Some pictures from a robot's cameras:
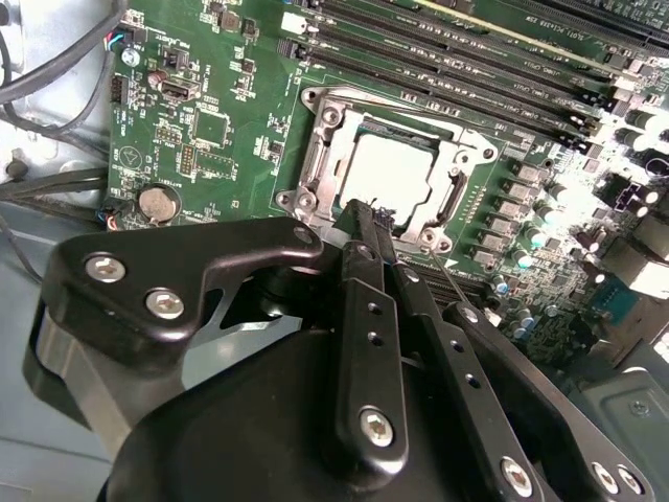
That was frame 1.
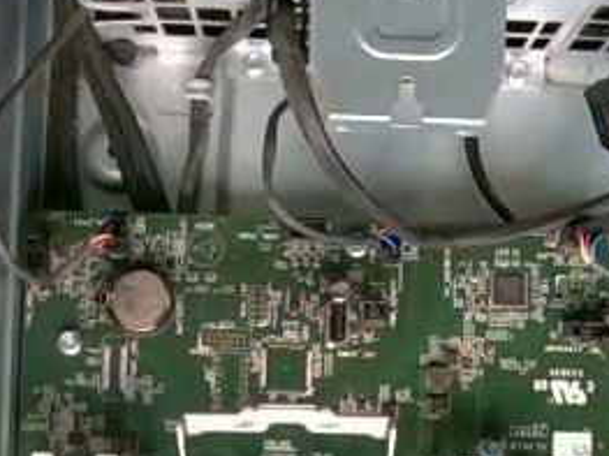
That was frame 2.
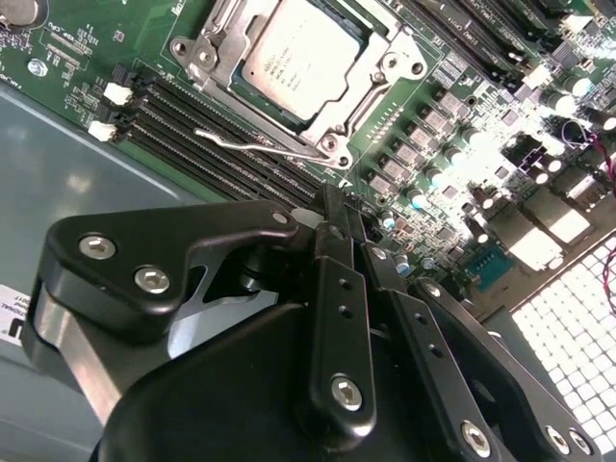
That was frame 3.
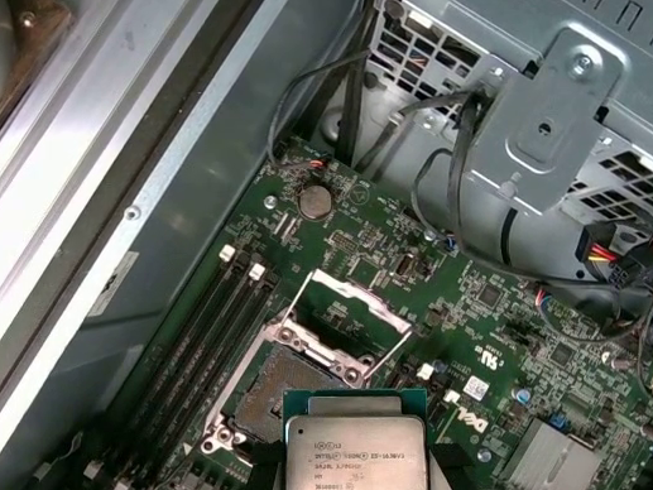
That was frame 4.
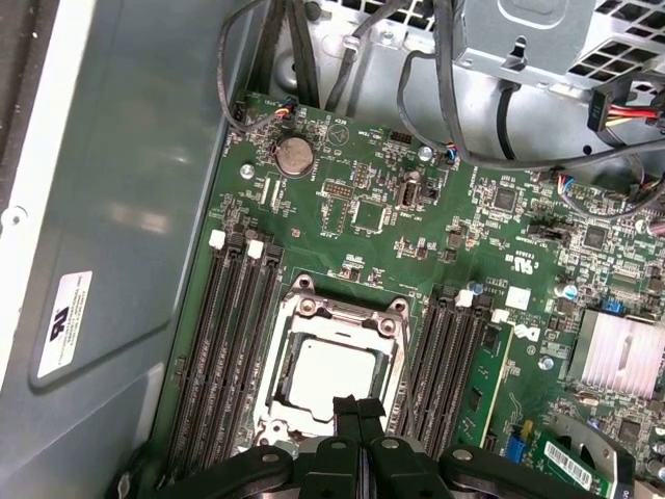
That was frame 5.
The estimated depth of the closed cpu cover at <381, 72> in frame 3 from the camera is 17.4 cm.
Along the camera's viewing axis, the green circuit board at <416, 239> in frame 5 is 23.5 cm out.
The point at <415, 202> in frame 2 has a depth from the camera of 32.5 cm.
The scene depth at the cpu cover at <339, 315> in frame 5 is 22.8 cm.
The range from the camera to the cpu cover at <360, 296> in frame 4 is 30.8 cm.
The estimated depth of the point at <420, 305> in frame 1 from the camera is 10.9 cm.
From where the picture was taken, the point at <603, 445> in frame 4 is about 30.5 cm away.
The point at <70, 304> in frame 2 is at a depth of 30.8 cm.
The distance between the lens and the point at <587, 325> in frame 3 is 16.8 cm.
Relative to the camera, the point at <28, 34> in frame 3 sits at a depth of 17.2 cm.
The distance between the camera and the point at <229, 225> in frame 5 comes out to 23.0 cm.
